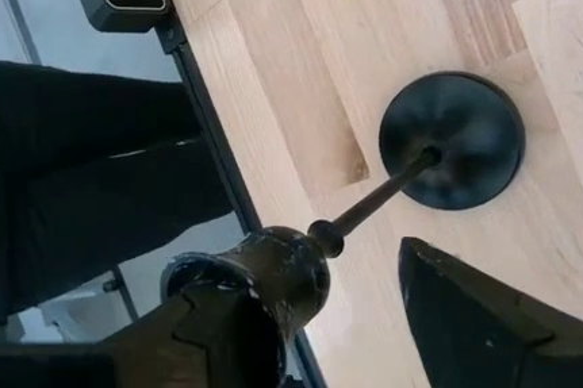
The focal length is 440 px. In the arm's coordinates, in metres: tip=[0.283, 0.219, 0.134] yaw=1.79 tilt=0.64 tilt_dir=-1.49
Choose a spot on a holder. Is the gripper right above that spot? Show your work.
Holder: at (451, 141)
Where the gripper would land: (469, 162)
Offset right in the image ≈ -0.009 m
Offset up in the image ≈ 0.009 m
Image right, in the arm's axes = (cos(yaw), sin(yaw)) = (cos(1.79), sin(1.79)) = (-0.217, 0.976)
Image up, in the arm's axes = (-sin(yaw), cos(yaw)) = (-0.976, -0.217)
Move = offset right × image right + offset up × image up = -0.009 × (-0.217, 0.976) + 0.009 × (-0.976, -0.217) = (-0.007, -0.011) m
New position = tip + move = (0.283, 0.219) + (-0.007, -0.011) = (0.276, 0.208) m
Length of the move = √((-0.007)² + (-0.011)²) = 0.013 m
Lined up (within 0.02 m)? 0.013 < 0.02, so yes
